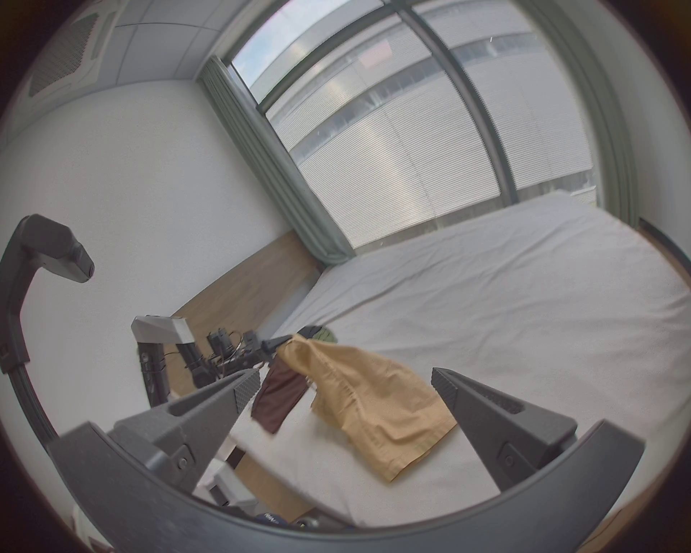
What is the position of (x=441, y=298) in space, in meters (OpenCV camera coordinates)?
(0.357, 0.080, 0.649)

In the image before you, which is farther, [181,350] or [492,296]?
[492,296]

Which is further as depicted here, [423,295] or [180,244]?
[180,244]

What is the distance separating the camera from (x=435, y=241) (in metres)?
1.092

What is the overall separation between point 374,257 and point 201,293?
3.884ft

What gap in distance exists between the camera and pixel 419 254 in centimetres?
105.3

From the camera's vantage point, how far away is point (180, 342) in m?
0.330

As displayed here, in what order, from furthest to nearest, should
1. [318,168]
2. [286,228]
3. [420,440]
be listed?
[286,228]
[318,168]
[420,440]

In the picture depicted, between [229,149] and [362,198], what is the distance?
1.278 metres

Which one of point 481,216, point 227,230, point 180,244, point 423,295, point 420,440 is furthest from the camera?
point 227,230

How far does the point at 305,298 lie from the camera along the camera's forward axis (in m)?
1.386

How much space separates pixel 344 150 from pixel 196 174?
112.7cm

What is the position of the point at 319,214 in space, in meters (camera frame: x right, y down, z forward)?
(-0.217, -0.509, 1.476)

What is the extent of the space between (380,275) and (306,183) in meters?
1.011

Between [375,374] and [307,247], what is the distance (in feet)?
4.366

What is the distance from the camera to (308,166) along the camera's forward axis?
1425 millimetres

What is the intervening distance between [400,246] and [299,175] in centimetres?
98.6

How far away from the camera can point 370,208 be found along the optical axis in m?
1.448

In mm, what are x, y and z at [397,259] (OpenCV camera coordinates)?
(327, -110, 1159)

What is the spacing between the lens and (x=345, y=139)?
121.5cm

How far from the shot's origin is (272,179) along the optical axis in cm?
137.3

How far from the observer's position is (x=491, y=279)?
572 millimetres
